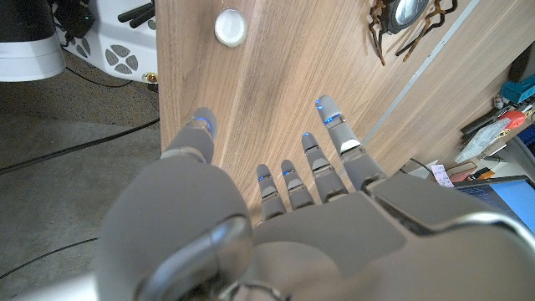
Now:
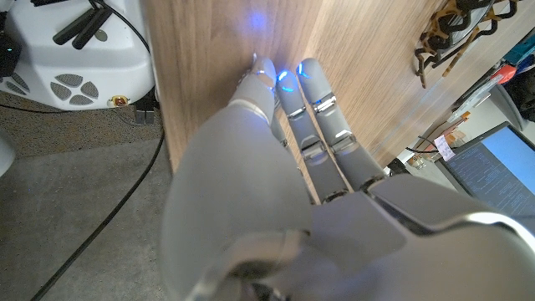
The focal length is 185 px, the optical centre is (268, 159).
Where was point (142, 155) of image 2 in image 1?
[161, 141]
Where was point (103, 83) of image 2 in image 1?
[143, 59]
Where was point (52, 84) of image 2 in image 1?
[107, 50]
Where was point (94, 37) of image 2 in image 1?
[147, 24]
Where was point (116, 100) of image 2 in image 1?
[150, 77]
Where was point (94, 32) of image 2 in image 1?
[147, 18]
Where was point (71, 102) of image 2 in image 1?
[116, 68]
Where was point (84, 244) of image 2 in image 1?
[85, 145]
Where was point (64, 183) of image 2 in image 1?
[91, 146]
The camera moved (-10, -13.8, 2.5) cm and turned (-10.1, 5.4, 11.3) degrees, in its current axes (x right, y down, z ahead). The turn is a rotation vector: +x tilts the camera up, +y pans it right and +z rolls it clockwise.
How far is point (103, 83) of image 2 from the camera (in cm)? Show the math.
Match in image 1: (143, 59)
Lens distortion: small, but non-square pixels can throw off triangulation
Depth by eye: about 54.0 cm
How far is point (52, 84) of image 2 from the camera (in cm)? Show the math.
Match in image 1: (107, 50)
Lens distortion: small, but non-square pixels can throw off triangulation
Depth by eye: about 48.9 cm
